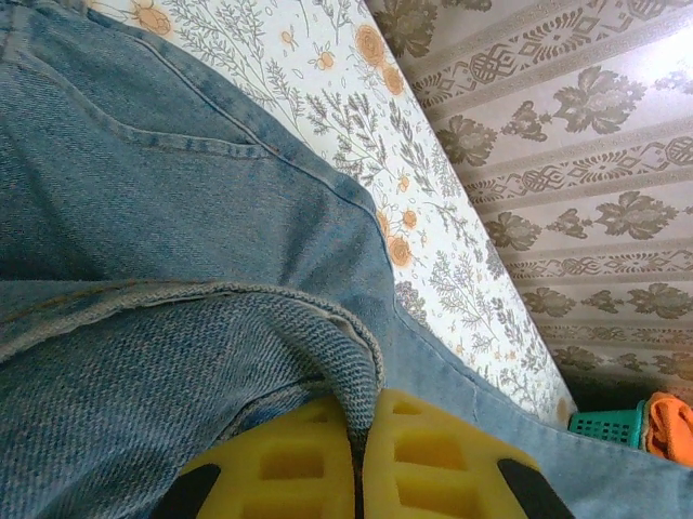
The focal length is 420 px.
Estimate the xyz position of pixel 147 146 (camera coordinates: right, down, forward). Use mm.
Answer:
(-109, -61, 225)

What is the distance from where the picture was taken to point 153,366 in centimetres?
8.5

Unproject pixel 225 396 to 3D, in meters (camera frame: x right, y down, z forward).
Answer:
(-0.027, 0.029, 0.091)

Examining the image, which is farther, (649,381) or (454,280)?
(649,381)

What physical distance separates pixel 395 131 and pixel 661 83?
22.8 cm

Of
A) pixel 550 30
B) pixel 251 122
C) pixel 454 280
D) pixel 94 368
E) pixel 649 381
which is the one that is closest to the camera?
pixel 94 368

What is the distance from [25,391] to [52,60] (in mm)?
183

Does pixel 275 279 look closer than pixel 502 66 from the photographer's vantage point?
Yes

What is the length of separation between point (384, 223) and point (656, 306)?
37.7 cm

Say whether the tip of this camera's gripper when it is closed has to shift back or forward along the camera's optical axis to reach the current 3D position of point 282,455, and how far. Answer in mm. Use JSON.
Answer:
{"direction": "back", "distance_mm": 22}

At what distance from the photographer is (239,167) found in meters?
0.268

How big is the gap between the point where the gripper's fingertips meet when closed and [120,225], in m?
0.167

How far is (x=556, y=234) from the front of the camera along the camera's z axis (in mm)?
514

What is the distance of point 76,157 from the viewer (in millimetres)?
195

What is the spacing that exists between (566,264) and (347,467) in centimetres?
55.4

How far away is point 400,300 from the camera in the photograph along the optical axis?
0.418m

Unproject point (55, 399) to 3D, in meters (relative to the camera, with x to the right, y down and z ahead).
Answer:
(-0.055, 0.026, 0.078)

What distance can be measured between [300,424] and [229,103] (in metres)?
0.233

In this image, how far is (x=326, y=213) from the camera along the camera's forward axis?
296mm

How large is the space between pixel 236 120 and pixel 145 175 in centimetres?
7.3

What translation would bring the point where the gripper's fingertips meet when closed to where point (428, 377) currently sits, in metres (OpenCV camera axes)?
(0.079, 0.088, 0.343)

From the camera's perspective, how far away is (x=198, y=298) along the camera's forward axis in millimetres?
88

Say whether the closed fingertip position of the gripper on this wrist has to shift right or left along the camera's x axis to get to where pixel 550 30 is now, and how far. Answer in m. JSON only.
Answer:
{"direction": "right", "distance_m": 0.170}

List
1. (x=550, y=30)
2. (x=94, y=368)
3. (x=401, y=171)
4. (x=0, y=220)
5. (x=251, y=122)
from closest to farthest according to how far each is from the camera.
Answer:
(x=94, y=368)
(x=0, y=220)
(x=251, y=122)
(x=550, y=30)
(x=401, y=171)

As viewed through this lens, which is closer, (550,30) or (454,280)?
(550,30)

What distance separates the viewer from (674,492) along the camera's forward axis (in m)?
0.540

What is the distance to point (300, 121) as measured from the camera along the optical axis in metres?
0.348
